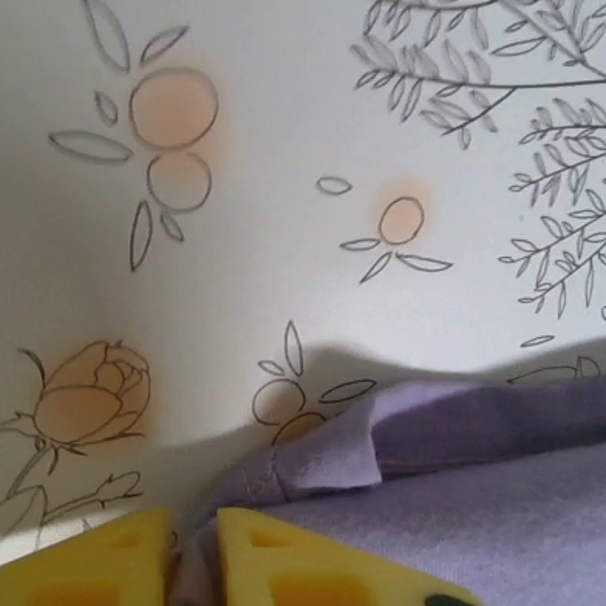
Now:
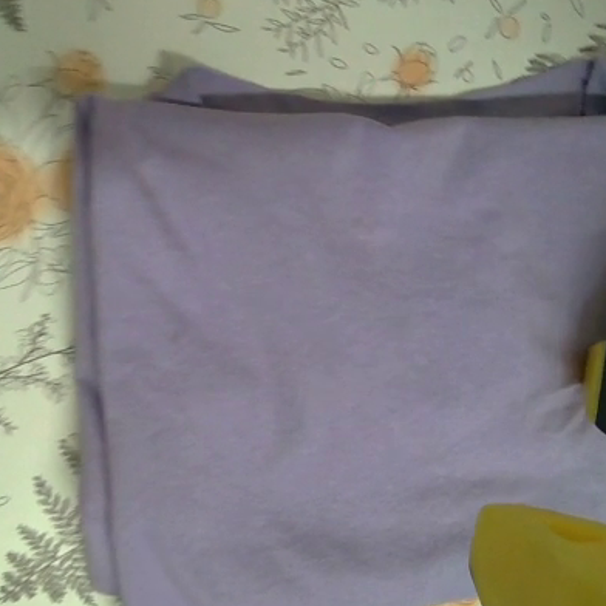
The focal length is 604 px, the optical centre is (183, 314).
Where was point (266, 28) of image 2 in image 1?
[508, 259]
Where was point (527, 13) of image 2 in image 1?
out of view
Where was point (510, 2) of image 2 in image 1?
out of view
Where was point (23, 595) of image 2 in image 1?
out of view
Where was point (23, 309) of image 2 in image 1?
out of view
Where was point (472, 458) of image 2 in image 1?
out of view
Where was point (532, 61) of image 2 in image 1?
out of view
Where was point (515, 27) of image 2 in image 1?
out of view
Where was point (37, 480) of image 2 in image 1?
out of view
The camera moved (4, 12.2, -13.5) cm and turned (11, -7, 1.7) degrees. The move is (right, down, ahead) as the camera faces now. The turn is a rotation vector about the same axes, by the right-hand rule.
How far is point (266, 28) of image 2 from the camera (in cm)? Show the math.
Match in image 1: (508, 259)
Lens distortion: small
With the camera's turn undone = (508, 259) rotated by (-11, 7, -1.7) degrees = (610, 364)
Parallax in x = 610 − 266 = 344 px
Pixels from centre = 610 − 183 = 427 px
Depth = (focal length × move right − pixels from centre × move ahead) ÷ parallax = (604 × 4 − 427 × (-13.5)) ÷ 344 = (2416 − (-5764.5)) ÷ 344 = 8180.5 ÷ 344 = 23.8 cm
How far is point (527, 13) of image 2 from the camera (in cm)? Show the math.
Match in image 1: out of view, so can't triangulate
Depth by eye ≈ 25.8 cm
